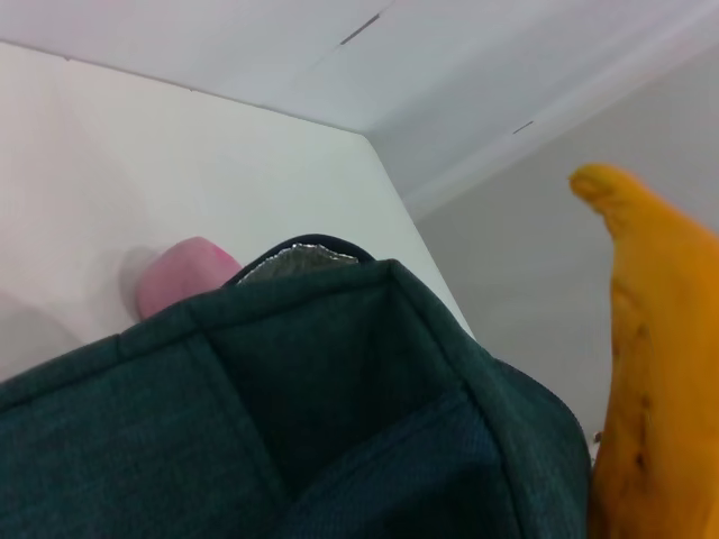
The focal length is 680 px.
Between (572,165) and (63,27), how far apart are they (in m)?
1.233

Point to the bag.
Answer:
(280,427)

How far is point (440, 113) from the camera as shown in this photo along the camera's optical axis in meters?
0.954

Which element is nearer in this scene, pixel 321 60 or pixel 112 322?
pixel 112 322

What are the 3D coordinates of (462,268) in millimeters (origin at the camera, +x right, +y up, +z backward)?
(255, 8, -1589)

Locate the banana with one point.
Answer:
(652, 382)

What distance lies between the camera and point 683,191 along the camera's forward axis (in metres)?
1.419

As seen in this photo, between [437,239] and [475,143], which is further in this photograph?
[437,239]

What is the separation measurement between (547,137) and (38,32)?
118.0 centimetres

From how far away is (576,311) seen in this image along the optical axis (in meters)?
1.523

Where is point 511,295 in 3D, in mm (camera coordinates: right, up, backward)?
(363, -53, -1562)

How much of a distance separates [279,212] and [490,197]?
1.009 meters

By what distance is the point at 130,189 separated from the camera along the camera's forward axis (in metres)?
0.454

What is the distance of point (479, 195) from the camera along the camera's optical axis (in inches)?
60.96

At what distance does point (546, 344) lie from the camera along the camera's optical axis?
1.556 m

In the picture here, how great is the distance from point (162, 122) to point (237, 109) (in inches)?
4.78

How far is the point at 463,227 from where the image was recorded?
1.572 meters

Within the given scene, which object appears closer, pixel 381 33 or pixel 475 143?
pixel 381 33

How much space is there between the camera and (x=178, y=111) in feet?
1.787
